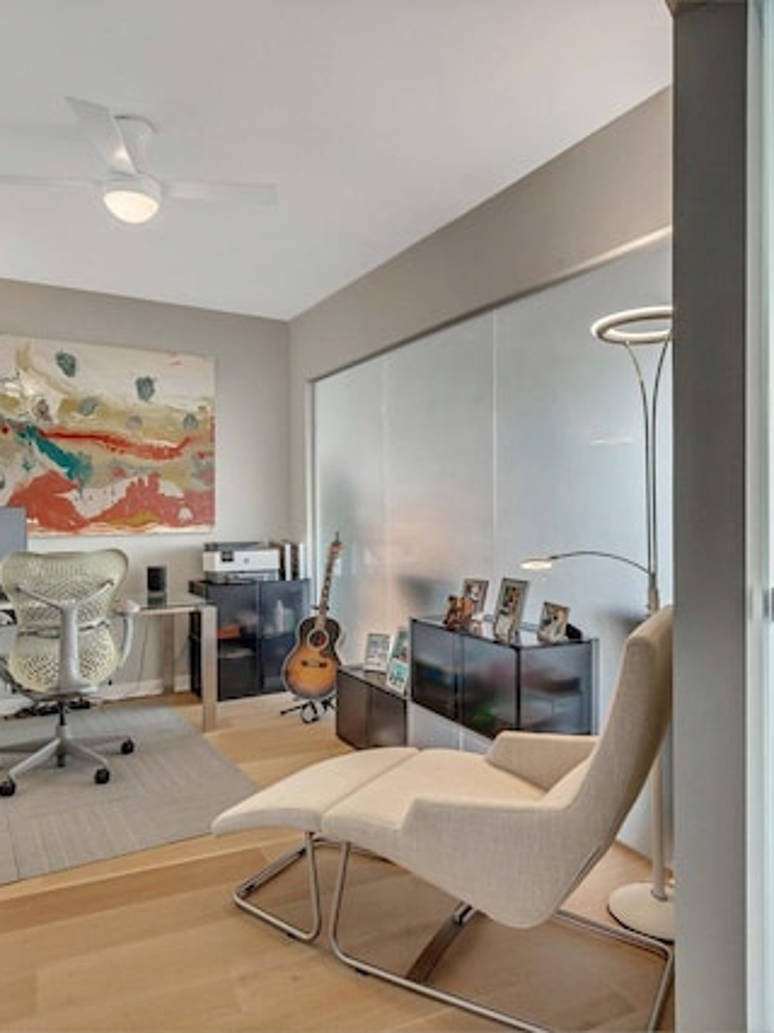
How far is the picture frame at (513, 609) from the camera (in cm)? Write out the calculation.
Edges: (515, 578), (504, 641)
Actual size ≈ 25.4 cm
Size in the image = sqrt((515 - 504)^2 + (641 - 578)^2) = 64 px
Focal length ≈ 700 px
Distance from the camera = focal length * actual size / size in the image = 700 * 25.4 / 64 = 277.8 cm
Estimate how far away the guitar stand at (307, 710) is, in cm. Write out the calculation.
Edges: (279, 710), (336, 708)
Actual size ≈ 33.2 cm
Size in the image = sqrt((336 - 279)^2 + (710 - 708)^2) = 57 px
Distance from the camera = focal length * actual size / size in the image = 700 * 33.2 / 57 = 407.7 cm
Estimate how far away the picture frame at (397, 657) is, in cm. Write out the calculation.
Edges: (403, 626), (398, 694)
Actual size ≈ 32.9 cm
Size in the image = sqrt((403 - 398)^2 + (694 - 626)^2) = 68 px
Distance from the camera = focal length * actual size / size in the image = 700 * 32.9 / 68 = 338.7 cm
